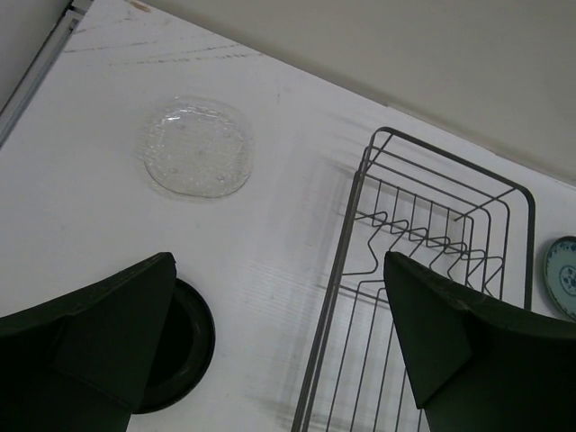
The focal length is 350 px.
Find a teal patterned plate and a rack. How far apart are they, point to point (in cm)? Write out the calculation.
Teal patterned plate: pixel (561, 256), depth: about 60.7 cm
Rack: pixel (423, 202), depth: about 56.0 cm
Offset across the image: about 27.5 cm
Depth offset = 60.7 - 56.0 = 4.7 cm
Straight-line distance = sqrt(offset across the image^2 + depth offset^2) = sqrt(27.5^2 + 4.7^2) = 27.9 cm
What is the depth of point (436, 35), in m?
0.463
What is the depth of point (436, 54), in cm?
48.8
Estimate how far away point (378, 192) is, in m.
0.537
